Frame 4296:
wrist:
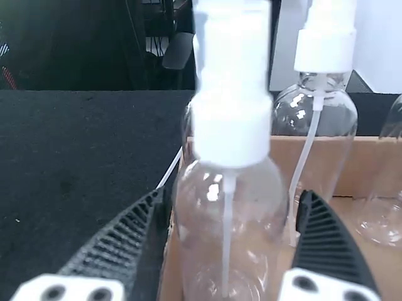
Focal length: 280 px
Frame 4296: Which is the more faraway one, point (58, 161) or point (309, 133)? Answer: Looks like point (58, 161).
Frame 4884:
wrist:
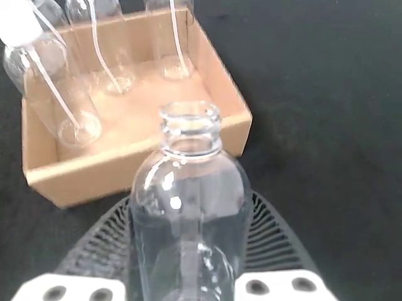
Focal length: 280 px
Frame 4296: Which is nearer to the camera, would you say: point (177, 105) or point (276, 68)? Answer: The closer one is point (177, 105).
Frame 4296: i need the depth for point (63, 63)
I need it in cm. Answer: About 64.0 centimetres from the camera.
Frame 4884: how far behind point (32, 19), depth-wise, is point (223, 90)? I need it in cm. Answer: About 5.8 centimetres further away.
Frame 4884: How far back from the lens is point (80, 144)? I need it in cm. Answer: Around 24.1 centimetres.
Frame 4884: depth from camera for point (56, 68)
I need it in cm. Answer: Maybe 18.7 centimetres.
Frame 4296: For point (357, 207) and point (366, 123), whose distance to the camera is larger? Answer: My answer is point (366, 123).
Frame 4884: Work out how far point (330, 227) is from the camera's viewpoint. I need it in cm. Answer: It's 21.0 centimetres away.
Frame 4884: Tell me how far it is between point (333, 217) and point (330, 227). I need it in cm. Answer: Just about 0.8 centimetres.
